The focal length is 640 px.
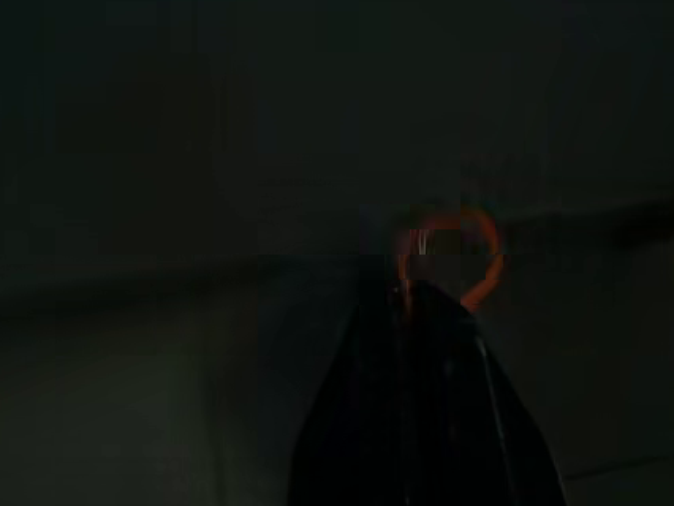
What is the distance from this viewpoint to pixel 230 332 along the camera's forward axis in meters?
0.859

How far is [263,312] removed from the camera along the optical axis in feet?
2.830

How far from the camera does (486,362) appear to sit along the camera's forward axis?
0.278 ft

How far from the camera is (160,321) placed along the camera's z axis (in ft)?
2.843

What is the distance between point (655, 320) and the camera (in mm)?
866

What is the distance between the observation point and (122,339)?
2.835 ft

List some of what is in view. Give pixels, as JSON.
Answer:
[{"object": "small orange key ring", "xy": [450, 255]}]

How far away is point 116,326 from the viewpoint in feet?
2.847
